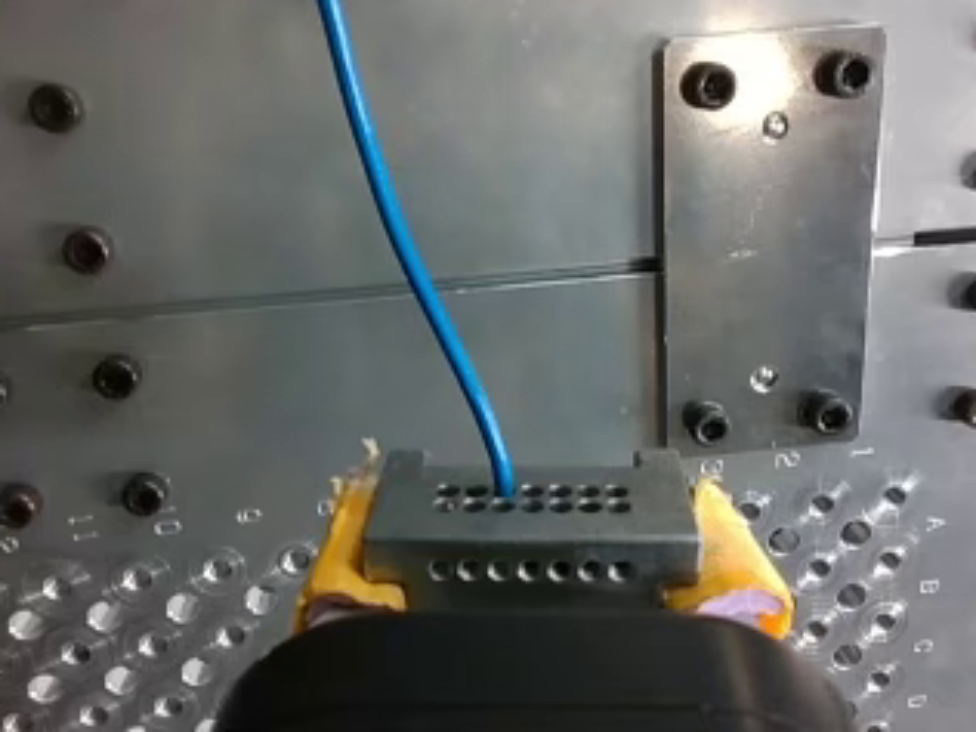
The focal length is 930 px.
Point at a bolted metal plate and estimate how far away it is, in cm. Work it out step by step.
Location: (770, 155)
Edges: (665, 240), (869, 240)
Span in the image = 869 - 665 = 204 px
Real span ~ 4.9 cm
Distance = focal length * real span / span in the image = 930 * 4.9 / 204 = 22.3 cm
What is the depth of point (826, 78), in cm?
20.6
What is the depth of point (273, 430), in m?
0.23
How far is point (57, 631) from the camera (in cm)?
24.2
